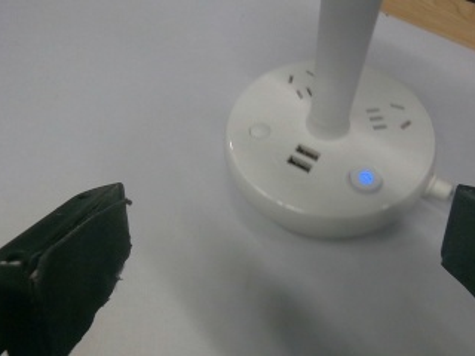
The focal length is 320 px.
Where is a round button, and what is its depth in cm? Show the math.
Pixel: (364, 178)
Opposite edges: (349, 179), (380, 179)
Size in pixels = 380 − 349 = 31 px
Physical size ≈ 1.5 cm
Distance from the camera = focal length × physical size ÷ size in pixels = 320 × 1.5 ÷ 31 = 15.5 cm
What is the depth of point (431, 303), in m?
0.157
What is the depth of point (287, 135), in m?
0.179
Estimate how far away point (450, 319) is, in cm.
15.3
